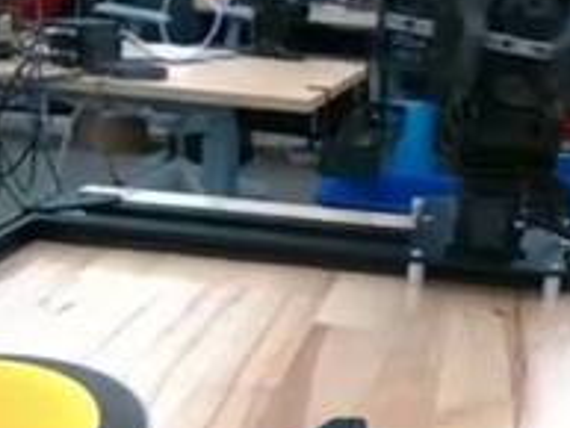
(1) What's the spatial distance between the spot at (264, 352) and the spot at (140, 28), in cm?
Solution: It comes to 246.7 cm.
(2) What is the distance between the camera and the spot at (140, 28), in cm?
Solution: Looks like 296.0 cm.
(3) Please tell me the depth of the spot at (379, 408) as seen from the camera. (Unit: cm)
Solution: Somewhere near 53.0 cm.
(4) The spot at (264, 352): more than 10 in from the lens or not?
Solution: Yes
